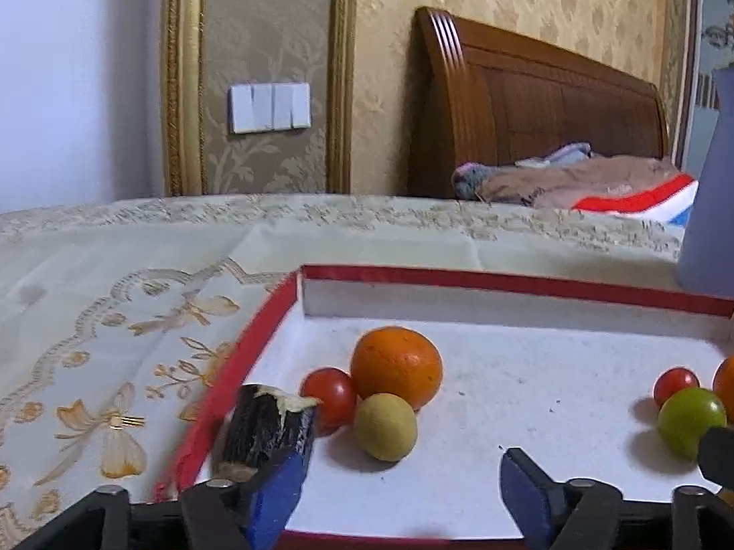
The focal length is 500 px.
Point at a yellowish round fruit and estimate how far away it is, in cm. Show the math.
Position in the image: (386, 423)
Edge pixels: (379, 460), (392, 395)
Apparent size = sqrt((392 - 379)**2 + (460 - 395)**2) = 66 px
Actual size ~ 2.7 cm
Distance = focal length * actual size / apparent size = 500 * 2.7 / 66 = 20.5 cm
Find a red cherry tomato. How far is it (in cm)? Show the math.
Position in the image: (326, 383)
Edge pixels: (316, 370), (345, 423)
Apparent size = sqrt((345 - 316)**2 + (423 - 370)**2) = 60 px
Actual size ~ 2.7 cm
Distance = focal length * actual size / apparent size = 500 * 2.7 / 60 = 22.5 cm
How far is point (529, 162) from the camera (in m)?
1.338
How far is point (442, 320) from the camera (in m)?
0.316
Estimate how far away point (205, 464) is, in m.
0.166
